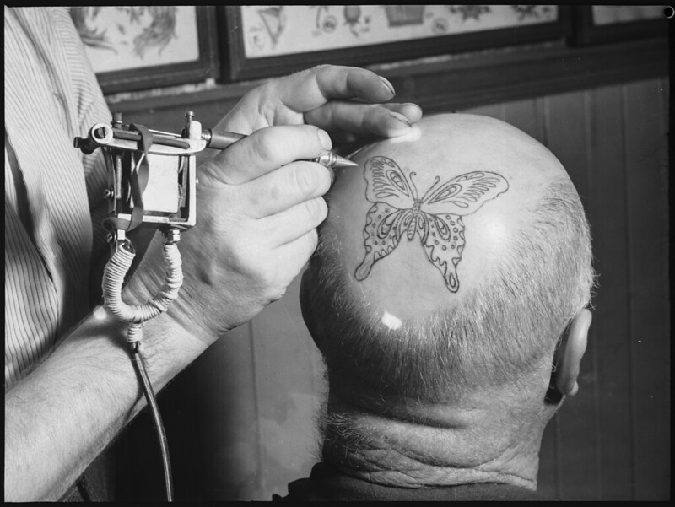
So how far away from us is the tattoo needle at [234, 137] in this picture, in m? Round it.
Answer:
Somewhere near 0.56 m.
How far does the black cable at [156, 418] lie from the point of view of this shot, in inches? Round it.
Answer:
22 in or so.
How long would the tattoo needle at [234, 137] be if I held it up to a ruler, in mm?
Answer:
84 mm, roughly.
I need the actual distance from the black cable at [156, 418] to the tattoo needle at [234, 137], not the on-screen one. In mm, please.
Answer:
Estimated: 158 mm.
